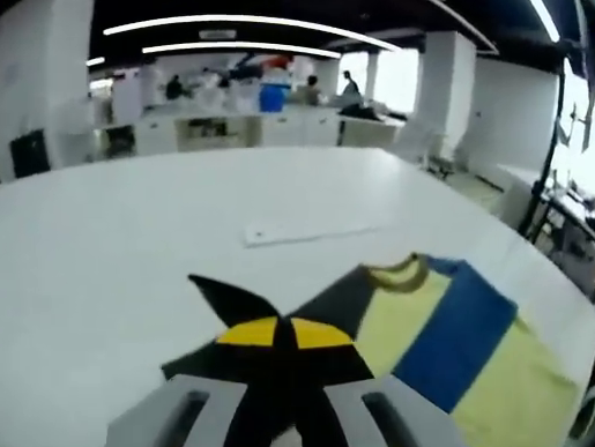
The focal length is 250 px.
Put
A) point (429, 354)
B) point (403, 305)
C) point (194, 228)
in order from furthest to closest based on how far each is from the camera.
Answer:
1. point (194, 228)
2. point (403, 305)
3. point (429, 354)

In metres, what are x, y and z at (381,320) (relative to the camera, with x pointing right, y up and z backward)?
(0.104, -0.118, -0.272)

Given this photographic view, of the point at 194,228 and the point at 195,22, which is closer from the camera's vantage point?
the point at 194,228

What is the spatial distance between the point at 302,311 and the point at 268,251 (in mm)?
126

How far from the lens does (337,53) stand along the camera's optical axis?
19.075ft

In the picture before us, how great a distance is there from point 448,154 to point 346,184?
3606 mm

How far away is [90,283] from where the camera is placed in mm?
255

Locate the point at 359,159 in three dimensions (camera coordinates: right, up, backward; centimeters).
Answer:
(24.2, 24.2, -90.3)

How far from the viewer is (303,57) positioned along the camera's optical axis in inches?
220.87

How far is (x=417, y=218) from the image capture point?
52.2 cm

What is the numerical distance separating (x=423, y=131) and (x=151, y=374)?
2.801m

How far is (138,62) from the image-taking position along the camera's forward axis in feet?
14.012

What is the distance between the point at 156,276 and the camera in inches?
11.74

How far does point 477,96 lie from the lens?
3194 mm

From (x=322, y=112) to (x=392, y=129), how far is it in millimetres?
845

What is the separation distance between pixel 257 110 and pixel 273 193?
1.873 metres

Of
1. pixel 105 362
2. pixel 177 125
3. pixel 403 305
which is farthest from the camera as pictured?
pixel 177 125

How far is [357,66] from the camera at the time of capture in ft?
17.888

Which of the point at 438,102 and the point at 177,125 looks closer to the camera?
the point at 177,125

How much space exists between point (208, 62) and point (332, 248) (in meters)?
6.732

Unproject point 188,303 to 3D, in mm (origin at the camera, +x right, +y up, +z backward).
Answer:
(-132, -99, -270)

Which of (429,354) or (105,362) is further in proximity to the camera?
(429,354)

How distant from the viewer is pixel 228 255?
0.358 metres
